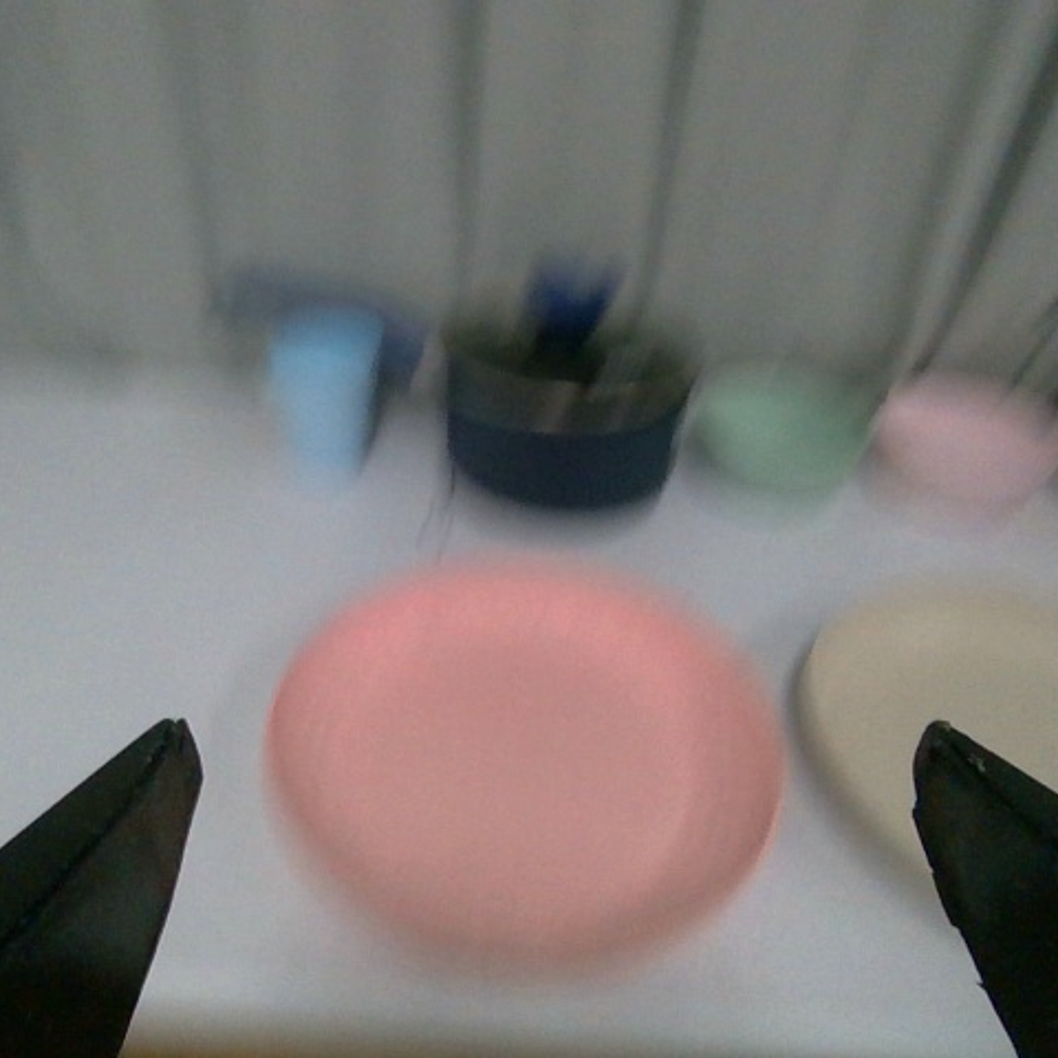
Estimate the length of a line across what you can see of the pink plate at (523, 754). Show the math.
Actual size: about 21.3 cm
Opposite edges: (270, 762), (783, 762)
Size in pixels = 783 - 270 = 513 px
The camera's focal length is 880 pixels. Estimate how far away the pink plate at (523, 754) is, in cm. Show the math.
Depth = focal length * actual size / size in pixels = 880 * 21.3 / 513 = 36.5 cm
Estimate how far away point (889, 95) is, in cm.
55.0
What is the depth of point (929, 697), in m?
0.42
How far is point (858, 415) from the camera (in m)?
0.60
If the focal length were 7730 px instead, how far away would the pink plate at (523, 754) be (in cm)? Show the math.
Depth = focal length * actual size / size in pixels = 7730 * 21.3 / 513 = 321.0 cm
